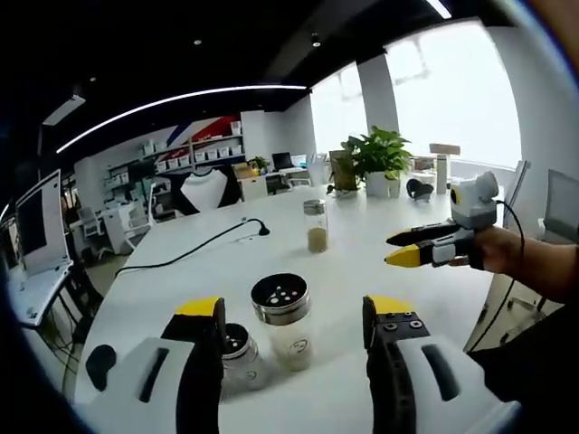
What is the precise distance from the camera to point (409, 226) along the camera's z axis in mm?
535

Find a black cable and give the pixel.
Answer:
[198,248]

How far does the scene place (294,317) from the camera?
15.0 cm

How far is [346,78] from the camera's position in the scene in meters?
2.78

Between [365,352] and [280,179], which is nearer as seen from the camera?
[365,352]

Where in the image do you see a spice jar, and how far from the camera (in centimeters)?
[316, 225], 45.1 centimeters

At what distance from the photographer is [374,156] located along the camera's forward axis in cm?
84.2

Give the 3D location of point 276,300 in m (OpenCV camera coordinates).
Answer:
(-0.016, 0.073, 0.151)

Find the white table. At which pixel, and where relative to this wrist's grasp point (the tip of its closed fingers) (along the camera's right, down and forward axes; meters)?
[345, 272], offset (0.106, 0.069, 0.249)

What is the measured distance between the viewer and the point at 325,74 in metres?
3.09

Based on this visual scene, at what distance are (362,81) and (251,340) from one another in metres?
3.46

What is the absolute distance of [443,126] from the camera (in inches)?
63.19

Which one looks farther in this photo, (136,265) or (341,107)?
(341,107)

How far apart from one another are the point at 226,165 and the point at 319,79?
3409 millimetres

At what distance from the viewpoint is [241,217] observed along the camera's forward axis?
2.816 ft

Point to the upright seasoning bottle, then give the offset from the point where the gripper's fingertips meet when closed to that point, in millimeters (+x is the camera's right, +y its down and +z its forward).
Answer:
[287, 320], offset (-5, 41, 23)

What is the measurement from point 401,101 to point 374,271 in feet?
9.05

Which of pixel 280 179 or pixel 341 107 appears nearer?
pixel 341 107

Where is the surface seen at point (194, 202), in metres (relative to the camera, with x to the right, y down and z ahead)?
(-0.645, -0.079, 1.100)

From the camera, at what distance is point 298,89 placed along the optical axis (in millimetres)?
4057

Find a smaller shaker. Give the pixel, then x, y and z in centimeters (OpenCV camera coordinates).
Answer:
[238, 357], at (-5.1, 12.8, 13.0)

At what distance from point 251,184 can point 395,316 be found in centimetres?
294.8
